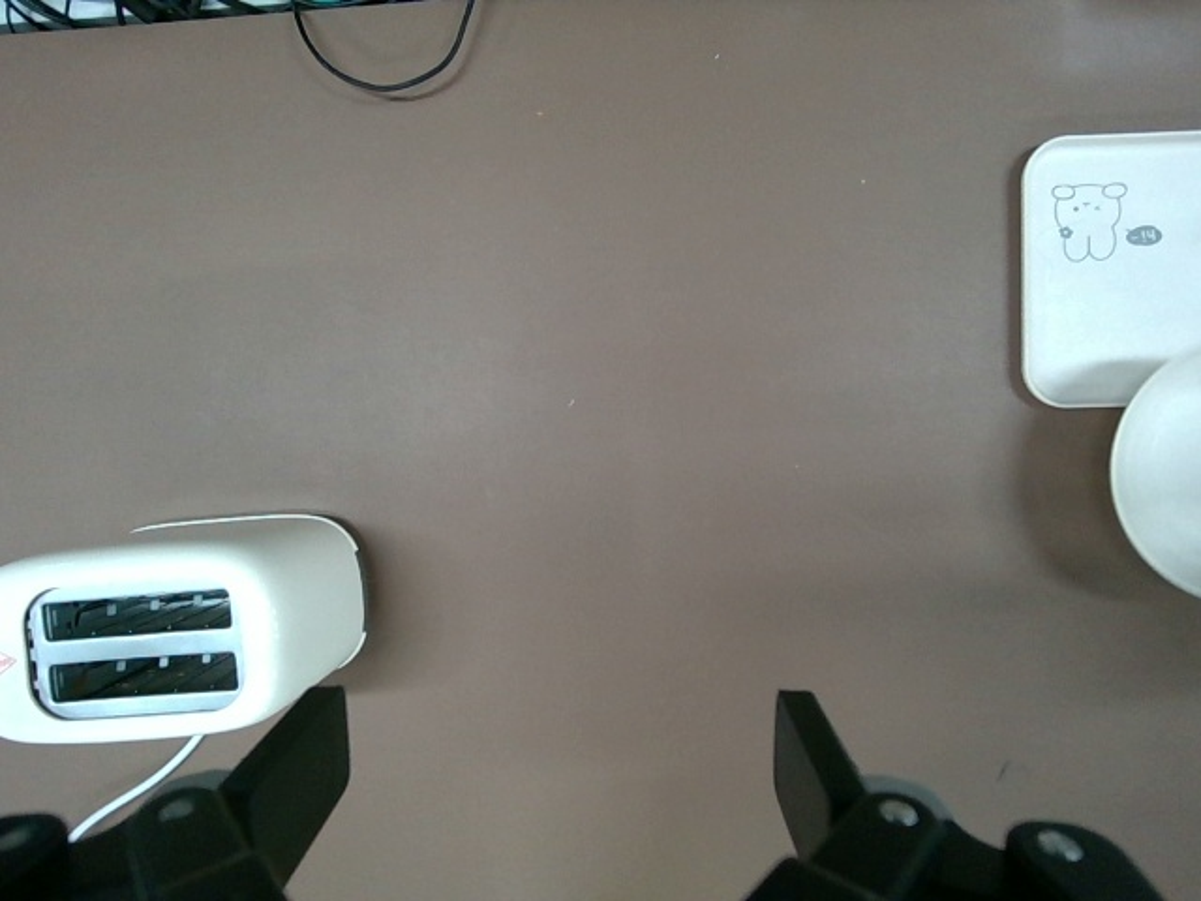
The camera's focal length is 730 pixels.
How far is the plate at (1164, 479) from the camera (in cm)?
59.7
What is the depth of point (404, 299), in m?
0.619
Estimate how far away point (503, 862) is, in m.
0.630
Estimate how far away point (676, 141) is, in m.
0.608
